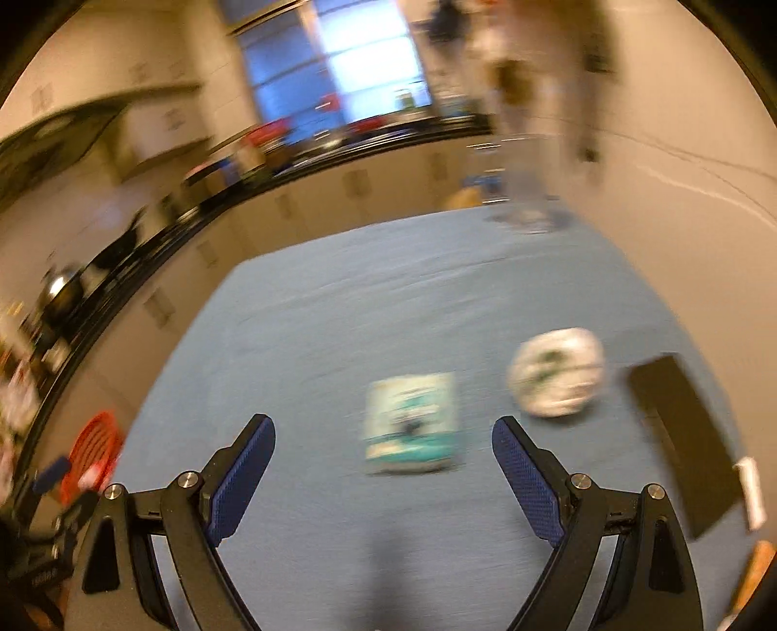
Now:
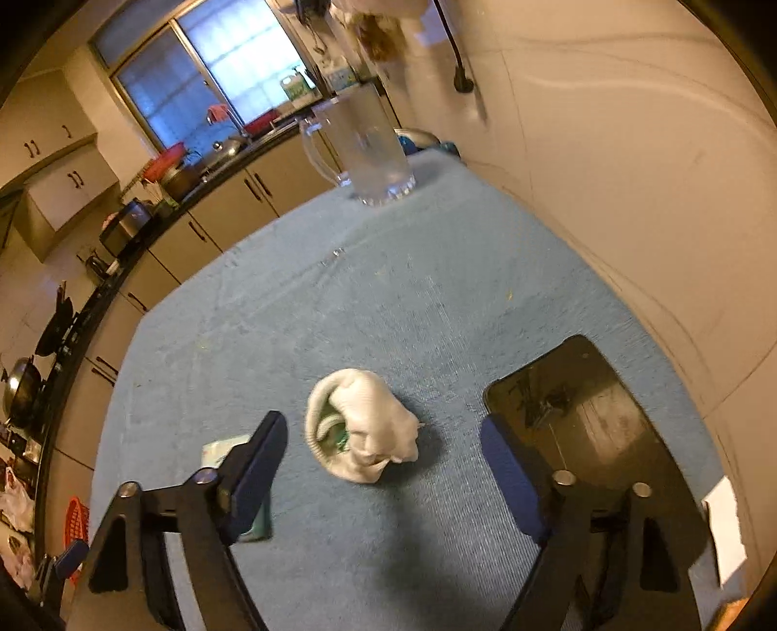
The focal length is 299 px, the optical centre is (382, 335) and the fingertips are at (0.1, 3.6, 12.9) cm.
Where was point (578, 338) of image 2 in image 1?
[670, 353]
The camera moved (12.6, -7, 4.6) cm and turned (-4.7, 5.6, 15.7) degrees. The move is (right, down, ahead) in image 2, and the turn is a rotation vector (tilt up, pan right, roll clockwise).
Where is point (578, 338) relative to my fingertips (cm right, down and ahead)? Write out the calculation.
Same point in image 1: (670, 353)
Lens distortion: too large to triangulate
Depth by eye ≈ 15.5 cm
Right of the camera ≈ 12.0 cm
Down from the camera ≈ 0.2 cm
Offset = (right, down, depth) − fingertips = (12.0, 0.2, 15.5) − (0.1, 3.6, 12.9) = (11.9, -3.4, 2.6) cm
Is that point where the fingertips would close? no
